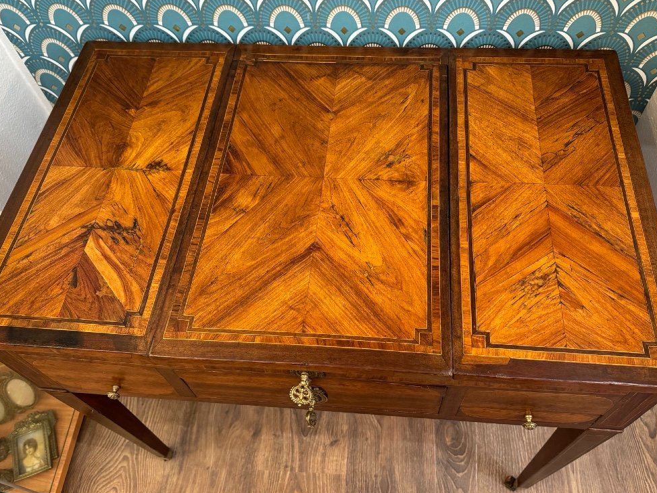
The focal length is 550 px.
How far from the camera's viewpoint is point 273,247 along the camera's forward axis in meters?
0.92

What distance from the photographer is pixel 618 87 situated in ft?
3.41

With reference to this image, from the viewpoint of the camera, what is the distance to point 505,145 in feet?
3.27

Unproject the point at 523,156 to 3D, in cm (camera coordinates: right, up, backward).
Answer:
(36, 16, -98)

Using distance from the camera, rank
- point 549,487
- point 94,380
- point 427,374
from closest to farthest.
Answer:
1. point 427,374
2. point 94,380
3. point 549,487

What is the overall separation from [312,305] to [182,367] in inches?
9.3

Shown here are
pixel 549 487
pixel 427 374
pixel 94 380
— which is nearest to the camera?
pixel 427 374

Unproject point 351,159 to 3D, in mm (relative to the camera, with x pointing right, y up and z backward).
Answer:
(44, 160, -1007)

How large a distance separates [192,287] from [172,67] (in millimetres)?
521

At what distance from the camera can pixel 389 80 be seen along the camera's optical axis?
1.10 meters

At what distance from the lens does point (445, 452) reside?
1475 millimetres

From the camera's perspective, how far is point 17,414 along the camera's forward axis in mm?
1496

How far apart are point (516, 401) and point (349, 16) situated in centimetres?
81

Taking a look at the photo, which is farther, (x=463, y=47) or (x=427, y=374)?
(x=463, y=47)

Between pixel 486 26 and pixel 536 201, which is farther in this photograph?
pixel 486 26

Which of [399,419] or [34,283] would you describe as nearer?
[34,283]

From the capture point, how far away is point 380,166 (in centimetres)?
99

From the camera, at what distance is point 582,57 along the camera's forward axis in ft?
3.58

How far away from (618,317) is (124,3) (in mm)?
1113

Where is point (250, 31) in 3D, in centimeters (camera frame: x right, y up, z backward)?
(-17, 46, -117)

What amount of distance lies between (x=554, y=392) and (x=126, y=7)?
1110 mm

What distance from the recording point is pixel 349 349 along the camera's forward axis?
0.83m

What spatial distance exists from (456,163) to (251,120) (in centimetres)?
41
